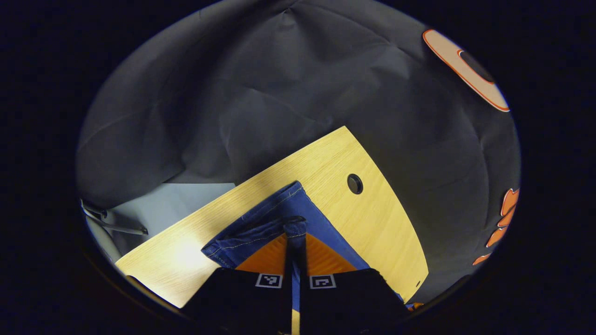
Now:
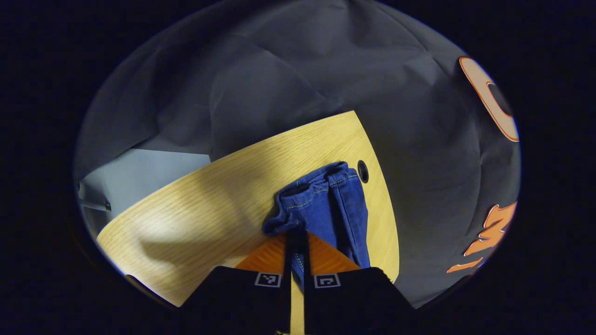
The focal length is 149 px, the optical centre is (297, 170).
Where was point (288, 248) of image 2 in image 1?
on the gripper
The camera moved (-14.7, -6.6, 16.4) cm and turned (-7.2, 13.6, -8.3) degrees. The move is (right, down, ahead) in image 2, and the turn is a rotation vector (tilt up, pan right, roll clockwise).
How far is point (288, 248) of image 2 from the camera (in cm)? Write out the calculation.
In image 1: it moves with the camera, so can't triangulate
Depth: about 9.5 cm
